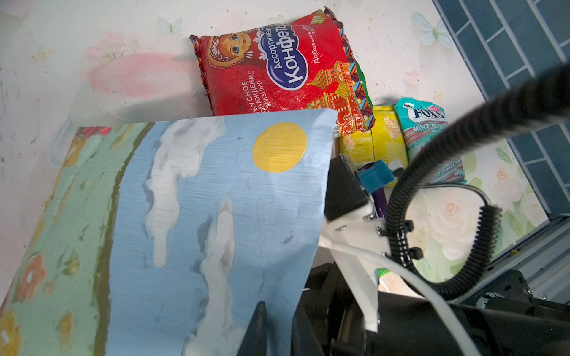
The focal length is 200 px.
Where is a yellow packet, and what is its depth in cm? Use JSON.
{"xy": [389, 144], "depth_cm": 34.4}
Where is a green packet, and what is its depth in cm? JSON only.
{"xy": [422, 116], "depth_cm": 36.1}
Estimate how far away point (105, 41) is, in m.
0.325
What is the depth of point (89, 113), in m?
0.303
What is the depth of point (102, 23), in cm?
32.9
